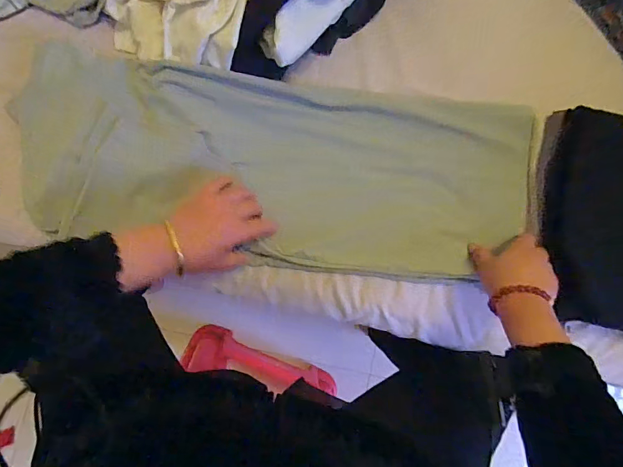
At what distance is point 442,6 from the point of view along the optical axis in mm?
569

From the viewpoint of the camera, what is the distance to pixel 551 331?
0.41 m

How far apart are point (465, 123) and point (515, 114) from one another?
0.185ft

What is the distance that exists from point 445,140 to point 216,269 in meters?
0.34

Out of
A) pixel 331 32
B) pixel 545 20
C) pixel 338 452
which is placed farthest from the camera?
pixel 545 20

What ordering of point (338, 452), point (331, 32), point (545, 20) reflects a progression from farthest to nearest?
point (545, 20) > point (331, 32) > point (338, 452)

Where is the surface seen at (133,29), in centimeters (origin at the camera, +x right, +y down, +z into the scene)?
(-23.6, -27.0, 50.0)

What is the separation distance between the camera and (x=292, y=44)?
18.22 inches

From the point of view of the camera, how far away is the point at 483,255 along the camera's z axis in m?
0.51

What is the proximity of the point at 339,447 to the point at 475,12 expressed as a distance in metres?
0.61

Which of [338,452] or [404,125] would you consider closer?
[338,452]

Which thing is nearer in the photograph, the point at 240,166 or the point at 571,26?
the point at 240,166

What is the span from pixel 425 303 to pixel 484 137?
226mm

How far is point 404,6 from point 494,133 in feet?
0.73

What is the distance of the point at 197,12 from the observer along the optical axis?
449 mm

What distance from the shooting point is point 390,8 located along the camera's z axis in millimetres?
560

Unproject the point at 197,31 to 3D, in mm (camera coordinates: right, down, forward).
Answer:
(-136, -241, 456)

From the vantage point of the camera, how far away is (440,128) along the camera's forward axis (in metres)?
0.53

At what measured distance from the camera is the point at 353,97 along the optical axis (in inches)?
21.01

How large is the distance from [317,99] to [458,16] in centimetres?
24.2

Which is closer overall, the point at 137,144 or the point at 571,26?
the point at 137,144

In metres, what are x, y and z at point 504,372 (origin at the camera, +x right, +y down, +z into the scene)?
(0.185, 0.135, 0.395)

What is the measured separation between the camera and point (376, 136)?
21.31 inches
